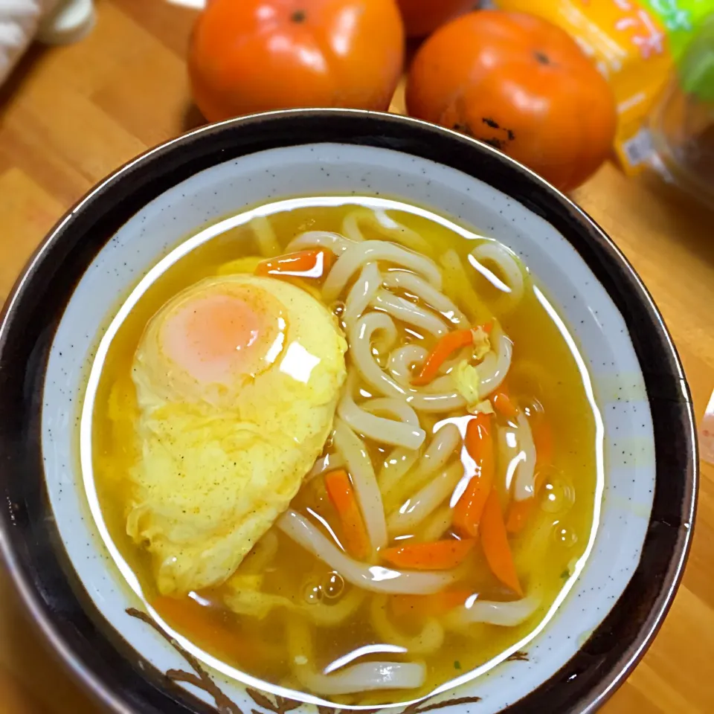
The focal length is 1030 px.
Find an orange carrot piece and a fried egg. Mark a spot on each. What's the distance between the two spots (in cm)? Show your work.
Orange carrot piece: pixel (479, 478), depth: about 29.3 cm
Fried egg: pixel (227, 420), depth: about 27.9 cm
Offset in the image plane: about 7.2 cm
Depth offset = 29.3 - 27.9 = 1.4 cm
Straight-line distance = sqrt(offset in the image plane^2 + depth offset^2) = sqrt(7.2^2 + 1.4^2) = 7.3 cm
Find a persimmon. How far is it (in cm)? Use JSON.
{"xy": [516, 92], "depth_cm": 32.2}
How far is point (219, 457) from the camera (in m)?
0.275
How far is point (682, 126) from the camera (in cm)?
36.0
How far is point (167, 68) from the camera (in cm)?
36.3
